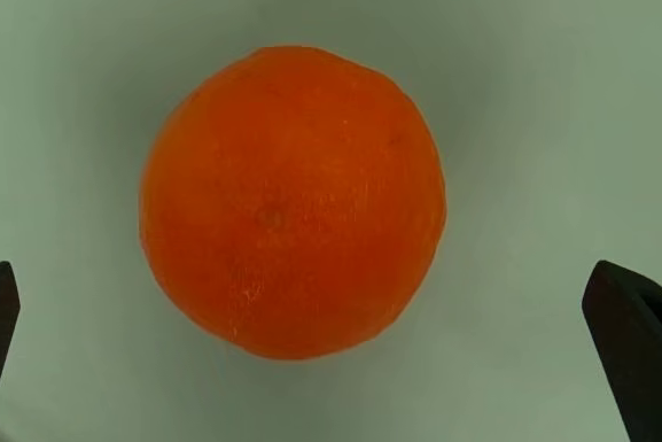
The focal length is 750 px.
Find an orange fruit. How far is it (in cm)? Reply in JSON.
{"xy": [293, 201], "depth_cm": 15.3}
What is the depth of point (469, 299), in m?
0.224
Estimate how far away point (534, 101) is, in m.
0.216
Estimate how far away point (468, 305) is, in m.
0.224
